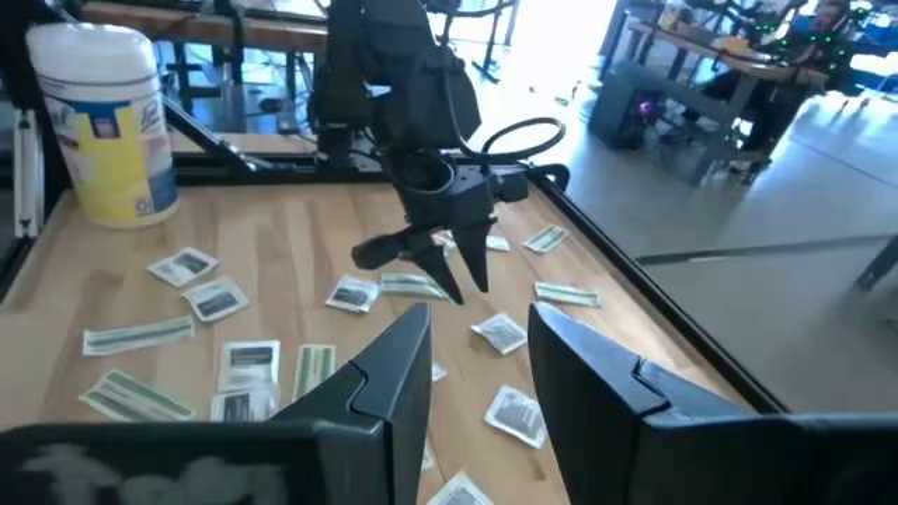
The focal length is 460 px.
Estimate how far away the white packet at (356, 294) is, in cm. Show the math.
Real size ≈ 4.9 cm
Edges: (334, 290), (375, 299)
Size in the image = √((375 - 334)² + (299 - 290)²) = 42 px
Depth = focal length × real size / size in the image = 460 × 4.9 / 42 = 53.7 cm
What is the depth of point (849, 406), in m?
1.77
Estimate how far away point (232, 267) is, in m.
0.54
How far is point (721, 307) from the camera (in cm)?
215.8
